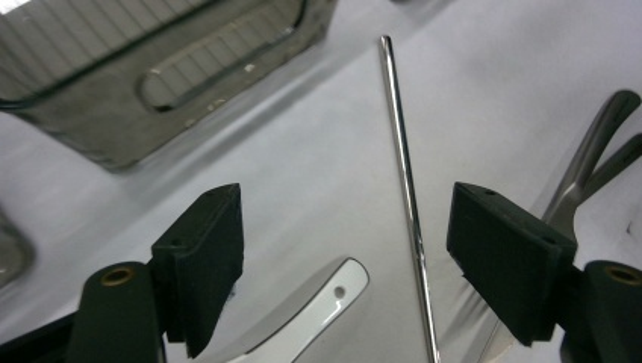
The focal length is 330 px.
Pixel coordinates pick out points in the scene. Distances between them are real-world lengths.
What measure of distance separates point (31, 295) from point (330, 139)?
0.160 meters

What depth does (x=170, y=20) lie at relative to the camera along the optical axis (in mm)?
106

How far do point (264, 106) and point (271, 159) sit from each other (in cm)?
3.2

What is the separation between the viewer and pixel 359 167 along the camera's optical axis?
0.190m

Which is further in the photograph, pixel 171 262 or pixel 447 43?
pixel 447 43

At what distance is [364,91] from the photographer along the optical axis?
0.202 metres

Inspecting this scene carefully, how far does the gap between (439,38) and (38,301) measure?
26.8 centimetres

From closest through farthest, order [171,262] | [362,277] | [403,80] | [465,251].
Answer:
[171,262] → [465,251] → [362,277] → [403,80]

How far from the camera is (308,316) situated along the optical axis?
16.5cm

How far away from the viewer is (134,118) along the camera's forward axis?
13.2 cm

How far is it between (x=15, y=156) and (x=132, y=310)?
157 mm

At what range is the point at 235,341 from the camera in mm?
156

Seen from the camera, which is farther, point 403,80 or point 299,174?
point 403,80

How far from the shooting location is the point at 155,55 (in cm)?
11.0

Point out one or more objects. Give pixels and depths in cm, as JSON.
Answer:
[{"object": "metal rod", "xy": [405, 182], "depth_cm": 19.3}]

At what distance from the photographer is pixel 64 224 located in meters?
0.154

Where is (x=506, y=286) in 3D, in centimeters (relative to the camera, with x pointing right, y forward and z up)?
(4.5, 7.9, -2.5)

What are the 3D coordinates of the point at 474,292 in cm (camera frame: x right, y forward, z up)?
(8.7, 18.5, -6.3)
